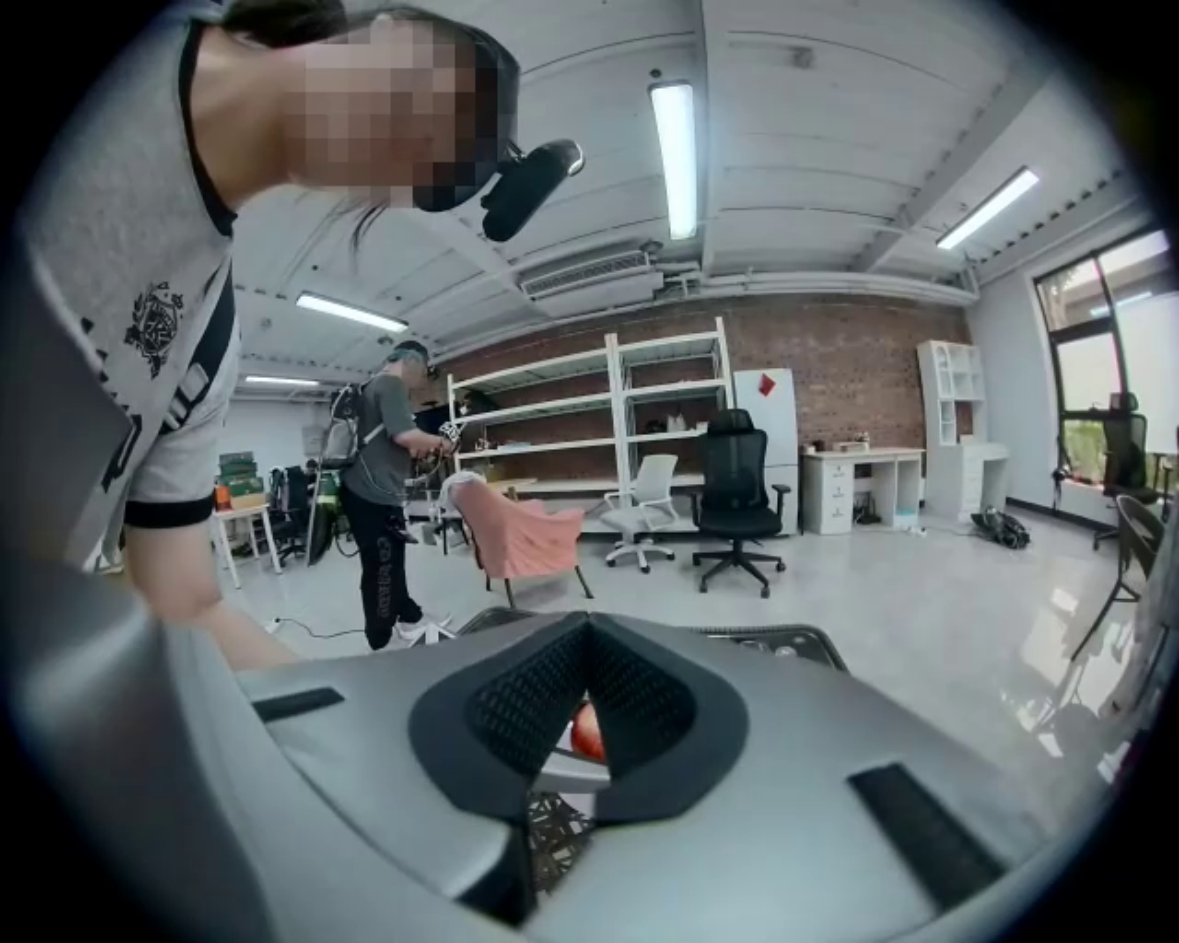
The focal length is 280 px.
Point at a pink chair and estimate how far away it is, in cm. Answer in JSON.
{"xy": [525, 525], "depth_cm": 130.4}
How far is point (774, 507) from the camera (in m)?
2.05
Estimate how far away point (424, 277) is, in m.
2.02
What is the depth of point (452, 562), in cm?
222.4
